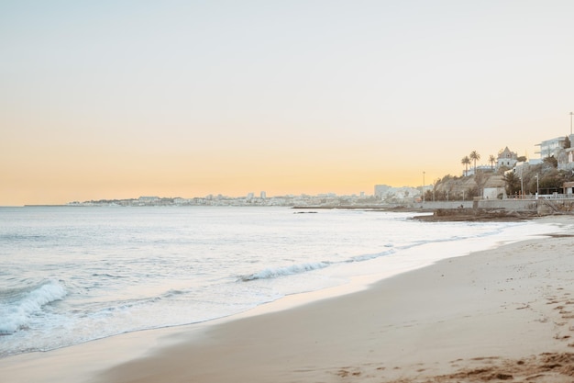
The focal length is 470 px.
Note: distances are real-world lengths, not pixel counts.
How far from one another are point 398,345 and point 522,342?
1627 mm

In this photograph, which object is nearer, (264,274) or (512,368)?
(512,368)

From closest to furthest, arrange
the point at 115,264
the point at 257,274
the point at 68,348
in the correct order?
the point at 68,348 < the point at 257,274 < the point at 115,264

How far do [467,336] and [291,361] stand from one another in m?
2.55

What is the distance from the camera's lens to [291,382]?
18.2 ft

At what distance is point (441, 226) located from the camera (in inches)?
2192

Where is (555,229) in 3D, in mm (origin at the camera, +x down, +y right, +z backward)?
(3207, 22877, -40312)

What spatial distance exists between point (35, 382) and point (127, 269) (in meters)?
14.3

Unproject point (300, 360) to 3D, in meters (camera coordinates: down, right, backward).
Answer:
(2.36, 0.19, -6.60)

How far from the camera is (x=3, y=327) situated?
31.2ft

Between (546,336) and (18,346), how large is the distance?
847cm

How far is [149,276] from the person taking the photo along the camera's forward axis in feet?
58.3

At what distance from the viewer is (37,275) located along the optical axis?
60.6 ft

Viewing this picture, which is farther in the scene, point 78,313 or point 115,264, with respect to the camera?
point 115,264

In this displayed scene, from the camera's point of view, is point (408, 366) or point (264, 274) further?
point (264, 274)

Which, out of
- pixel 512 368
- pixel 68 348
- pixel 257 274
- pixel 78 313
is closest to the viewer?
pixel 512 368

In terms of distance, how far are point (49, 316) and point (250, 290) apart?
5.51 metres

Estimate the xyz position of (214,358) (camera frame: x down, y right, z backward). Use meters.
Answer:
(2.53, -1.10, -7.16)

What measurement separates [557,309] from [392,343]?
9.34 ft

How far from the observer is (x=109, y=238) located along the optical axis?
4238cm

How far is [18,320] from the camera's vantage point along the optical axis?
1009 cm

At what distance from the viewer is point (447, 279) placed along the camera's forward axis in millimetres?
14148

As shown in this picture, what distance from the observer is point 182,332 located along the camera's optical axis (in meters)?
9.09
